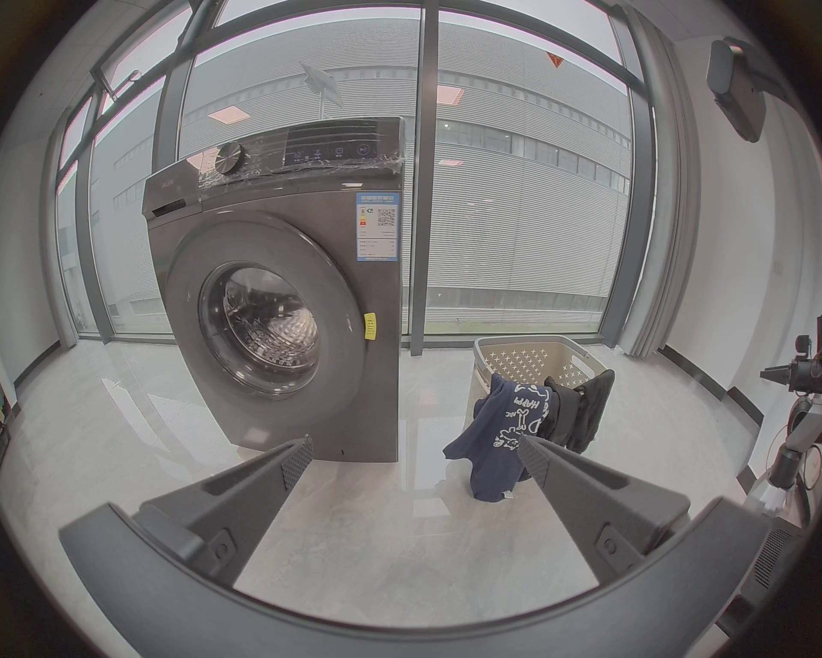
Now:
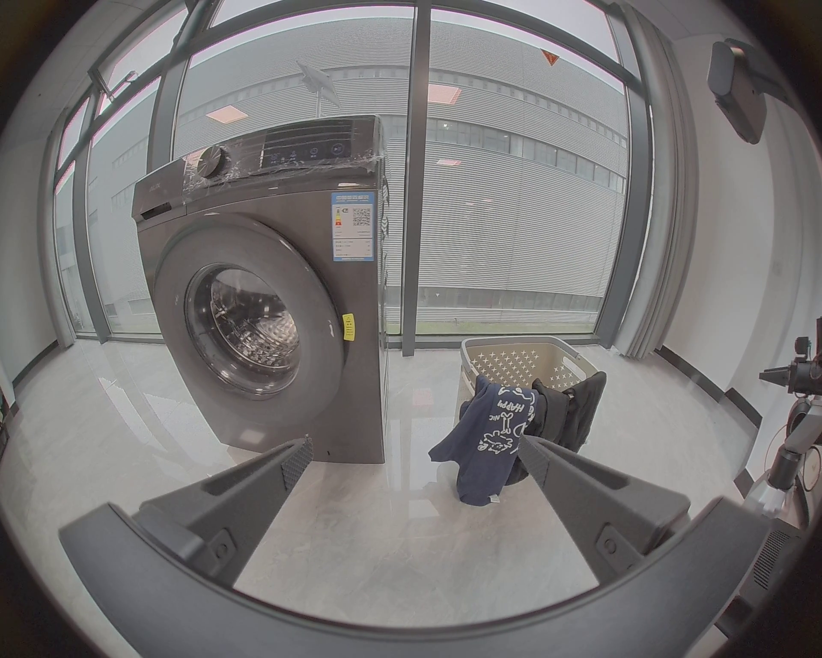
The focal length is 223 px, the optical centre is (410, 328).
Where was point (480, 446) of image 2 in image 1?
[496, 442]
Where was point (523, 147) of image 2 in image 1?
[525, 147]
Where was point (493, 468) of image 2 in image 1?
[507, 464]
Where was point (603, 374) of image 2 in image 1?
[611, 372]
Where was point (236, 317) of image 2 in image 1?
[248, 317]
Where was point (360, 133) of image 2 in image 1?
[385, 134]
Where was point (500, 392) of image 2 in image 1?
[516, 389]
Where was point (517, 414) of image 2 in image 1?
[532, 411]
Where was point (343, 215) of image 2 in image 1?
[368, 215]
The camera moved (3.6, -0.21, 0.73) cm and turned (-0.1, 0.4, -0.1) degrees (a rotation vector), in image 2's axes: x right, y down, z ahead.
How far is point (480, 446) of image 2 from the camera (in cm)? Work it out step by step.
In image 1: (496, 442)
Lens distortion: too large to triangulate
Depth ~ 44.2 cm
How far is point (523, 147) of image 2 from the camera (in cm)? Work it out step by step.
In image 1: (525, 147)
Lens distortion: too large to triangulate
Depth ~ 89.4 cm
